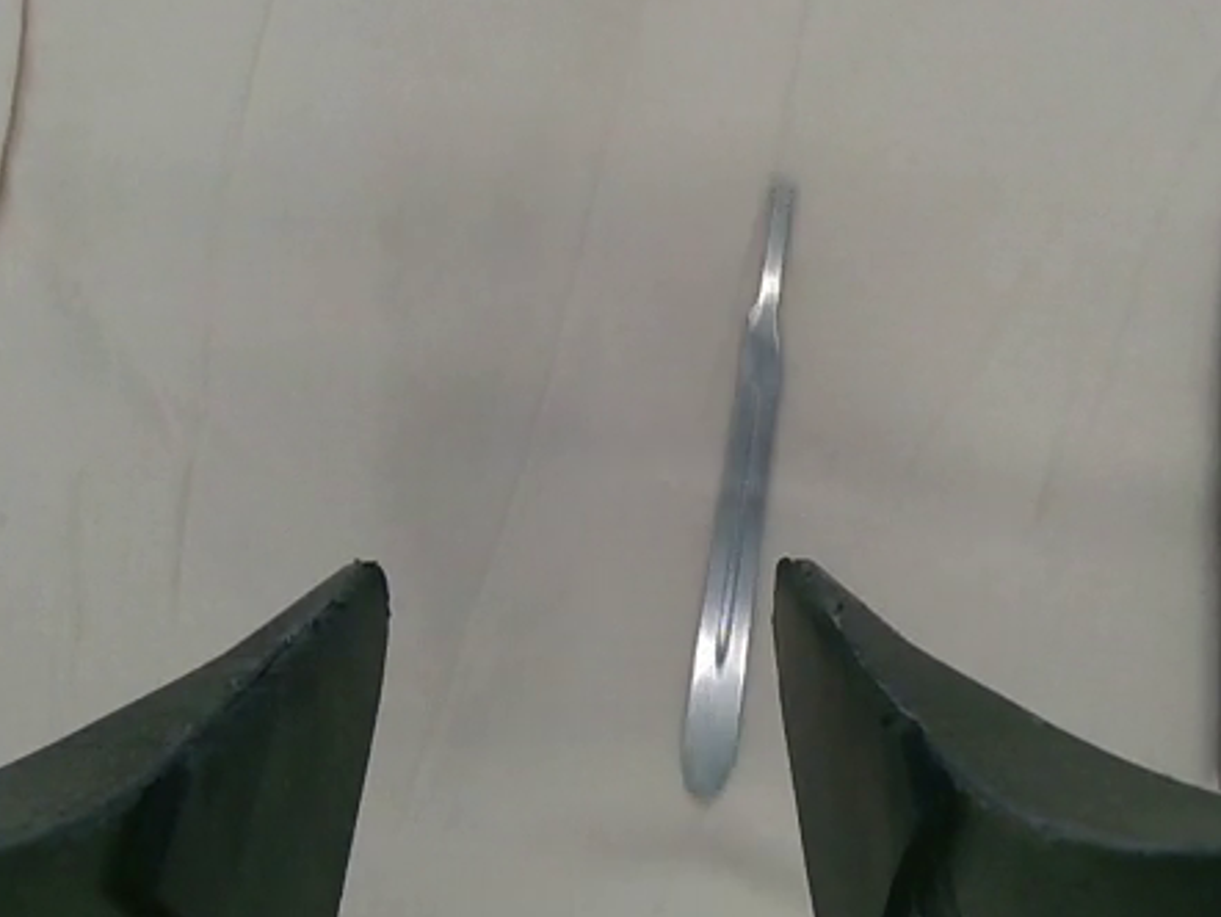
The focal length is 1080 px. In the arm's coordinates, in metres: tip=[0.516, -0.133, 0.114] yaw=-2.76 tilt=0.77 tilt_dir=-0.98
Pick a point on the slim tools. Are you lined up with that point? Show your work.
Slim tools: pixel (738, 490)
Going straight down, the gripper lands at: (677, 477)
Gap right in the image ≈ 0.013 m
Gap up in the image ≈ -0.002 m
Image right, in the arm's axes = (cos(yaw), sin(yaw)) = (cos(-2.76), sin(-2.76)) = (-0.928, -0.372)
Image up, in the arm's axes = (-sin(yaw), cos(yaw)) = (0.372, -0.928)
Move = gap right × image right + gap up × image up = 0.013 × (-0.928, -0.372) + (-0.002) × (0.372, -0.928) = (-0.013, -0.003) m
Target = tip + move = (0.516, -0.133) + (-0.013, -0.003) = (0.503, -0.136) m
Length of the move = √((-0.013)² + (-0.003)²) = 0.013 m
Lined up (within 0.02 m)? 0.013 < 0.02, so yes
